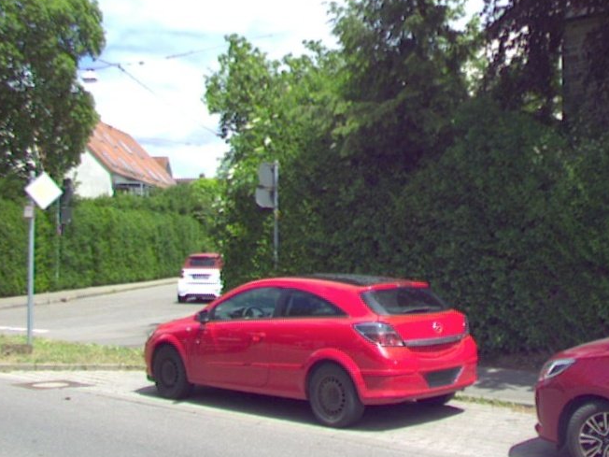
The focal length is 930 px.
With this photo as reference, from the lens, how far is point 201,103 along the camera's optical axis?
1733 cm

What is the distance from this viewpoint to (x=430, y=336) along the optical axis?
8.80m

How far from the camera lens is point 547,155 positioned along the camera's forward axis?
1242 cm

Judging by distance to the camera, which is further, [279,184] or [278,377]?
[279,184]

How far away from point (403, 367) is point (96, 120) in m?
31.5

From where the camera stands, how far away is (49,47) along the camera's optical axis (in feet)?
107

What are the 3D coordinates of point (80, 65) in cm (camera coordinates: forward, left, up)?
(3438, 797, 569)

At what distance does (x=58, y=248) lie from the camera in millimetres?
36182

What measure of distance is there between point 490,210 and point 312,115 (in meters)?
2.93

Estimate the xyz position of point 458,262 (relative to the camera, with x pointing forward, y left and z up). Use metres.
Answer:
(12.87, -2.16, -0.45)

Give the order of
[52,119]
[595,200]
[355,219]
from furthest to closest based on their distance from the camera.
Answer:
[52,119], [355,219], [595,200]

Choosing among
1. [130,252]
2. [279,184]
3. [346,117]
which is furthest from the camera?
[130,252]

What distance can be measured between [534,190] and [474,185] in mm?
951

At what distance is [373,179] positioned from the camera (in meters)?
14.5

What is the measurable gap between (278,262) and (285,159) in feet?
5.69

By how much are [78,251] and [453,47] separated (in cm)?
2686

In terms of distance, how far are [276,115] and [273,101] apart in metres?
0.77

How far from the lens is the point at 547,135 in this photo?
1263 cm

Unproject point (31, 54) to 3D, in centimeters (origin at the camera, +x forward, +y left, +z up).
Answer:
(3276, 927, 578)

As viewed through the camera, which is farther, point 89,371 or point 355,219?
point 355,219

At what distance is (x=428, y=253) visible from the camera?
44.0 ft

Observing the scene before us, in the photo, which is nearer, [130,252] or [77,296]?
[77,296]

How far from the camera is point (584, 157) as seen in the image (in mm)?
11922
